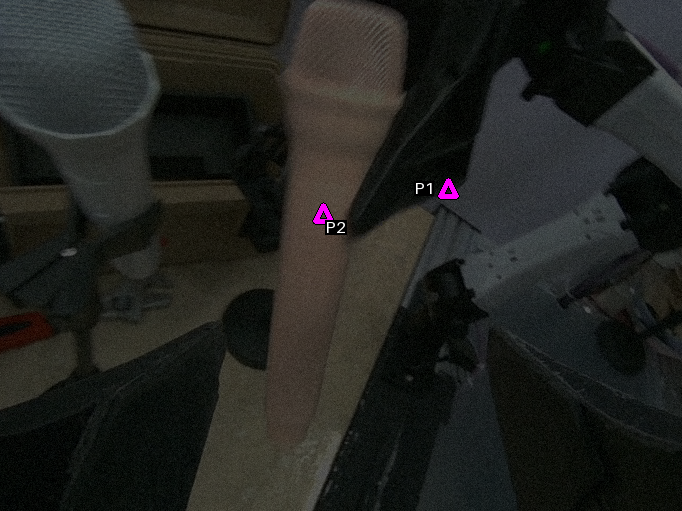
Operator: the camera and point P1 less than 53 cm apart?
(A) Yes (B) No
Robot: A
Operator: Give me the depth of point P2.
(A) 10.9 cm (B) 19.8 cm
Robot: B
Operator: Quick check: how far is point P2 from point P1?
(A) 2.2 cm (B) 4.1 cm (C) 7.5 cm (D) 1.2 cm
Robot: C
